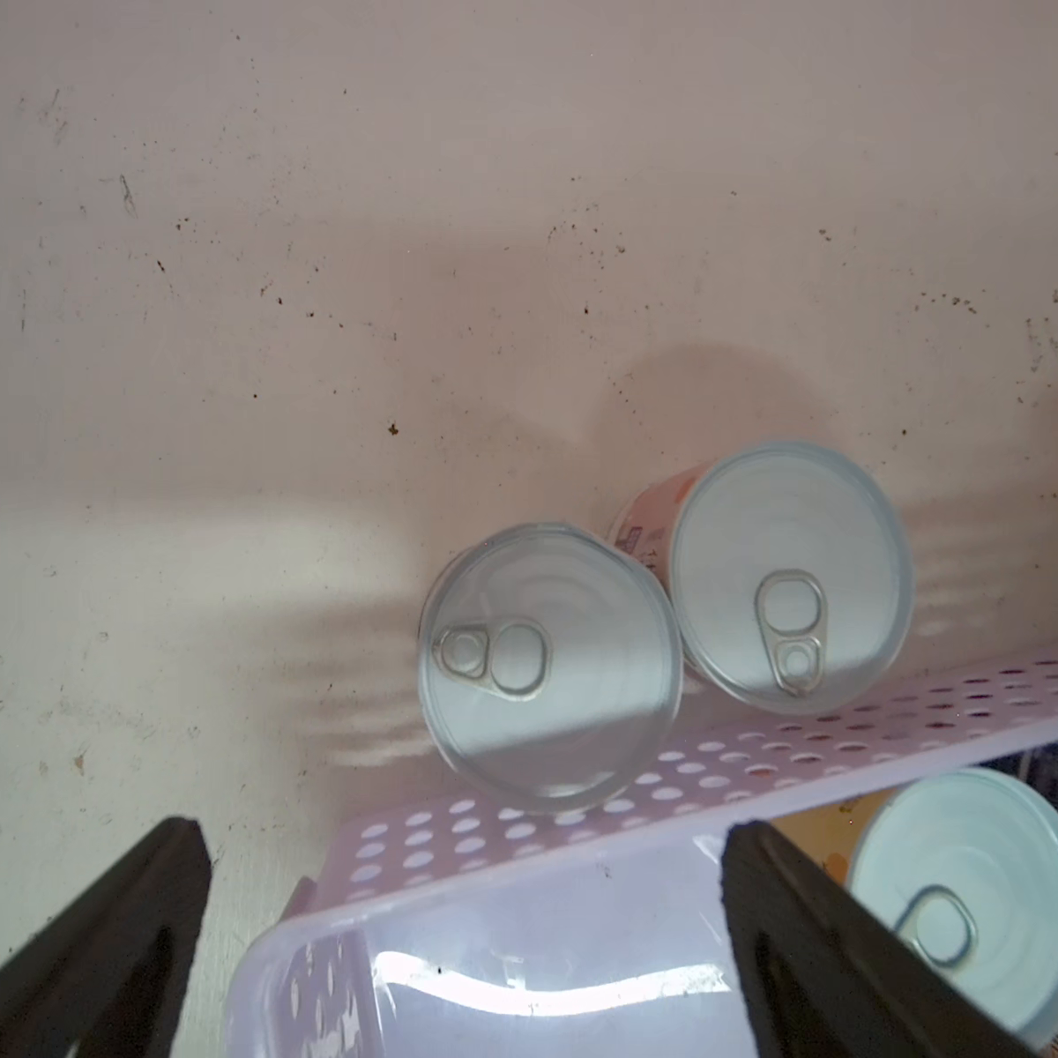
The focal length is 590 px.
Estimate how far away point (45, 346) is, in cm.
22.1
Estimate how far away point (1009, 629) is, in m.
0.240
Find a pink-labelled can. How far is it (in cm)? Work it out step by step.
Position in the image: (768, 538)
Edges: (713, 461), (859, 694)
Apparent span = √((859 − 713)² + (694 − 461)²) = 275 px
Actual span ≈ 7.6 cm
Distance = focal length × actual span / apparent span = 590 × 7.6 / 275 = 16.3 cm
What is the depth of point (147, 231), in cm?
22.8
